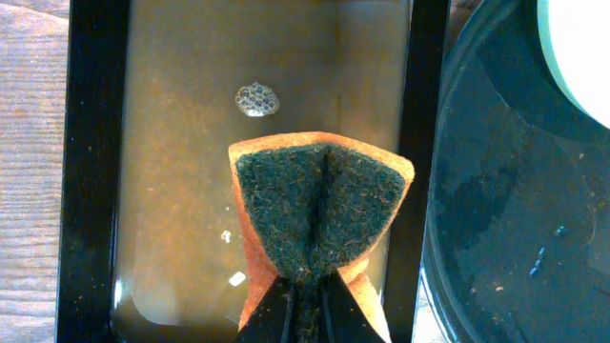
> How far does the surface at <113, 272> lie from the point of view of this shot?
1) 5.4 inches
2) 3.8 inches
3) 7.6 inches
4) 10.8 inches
3
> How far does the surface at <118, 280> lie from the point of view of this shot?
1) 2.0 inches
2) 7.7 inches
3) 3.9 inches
2
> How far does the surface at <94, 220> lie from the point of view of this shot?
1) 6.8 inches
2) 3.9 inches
1
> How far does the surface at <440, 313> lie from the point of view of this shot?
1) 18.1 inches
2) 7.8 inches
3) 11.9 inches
2
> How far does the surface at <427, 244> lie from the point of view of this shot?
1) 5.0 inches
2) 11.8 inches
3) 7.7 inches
3
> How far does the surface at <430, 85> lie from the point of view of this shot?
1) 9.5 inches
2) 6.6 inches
2
